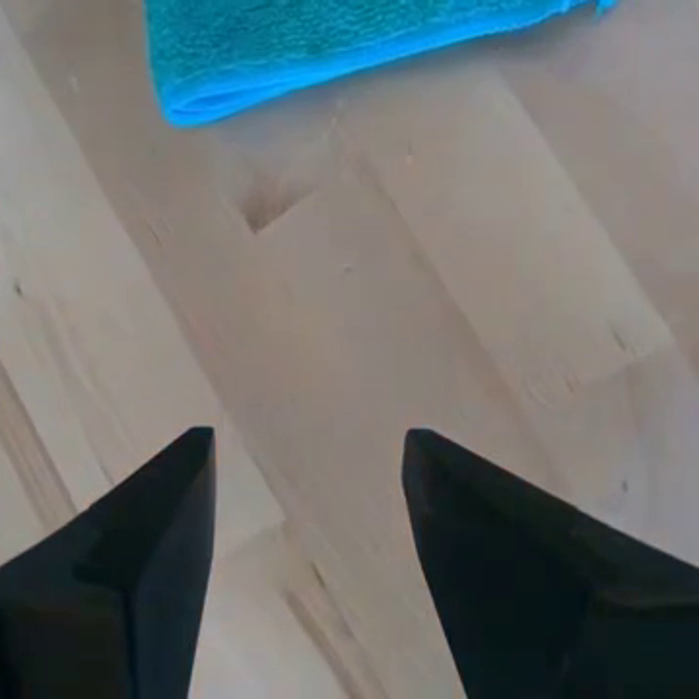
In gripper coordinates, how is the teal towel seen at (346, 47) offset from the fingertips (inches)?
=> 0.6 to the right / 3.0 up / 4.7 forward
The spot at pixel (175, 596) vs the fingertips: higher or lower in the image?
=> lower
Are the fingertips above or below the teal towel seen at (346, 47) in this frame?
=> below
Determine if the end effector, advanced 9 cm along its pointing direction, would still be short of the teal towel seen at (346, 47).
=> yep
